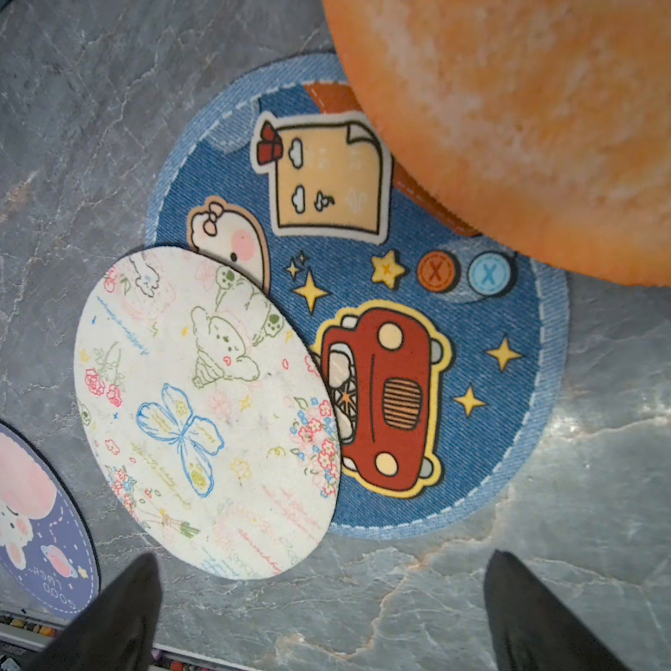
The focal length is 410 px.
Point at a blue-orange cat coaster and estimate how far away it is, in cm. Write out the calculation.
Pixel: (429, 318)
Edges: (240, 78), (501, 488)
Size in the image = √((501 − 240)² + (488 − 78)²) = 486 px
Actual size ≈ 16.9 cm
Depth = focal length × actual size ÷ size in the image = 410 × 16.9 ÷ 486 = 14.3 cm
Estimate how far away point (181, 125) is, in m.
0.164
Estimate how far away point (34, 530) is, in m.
0.325
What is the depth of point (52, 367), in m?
0.249
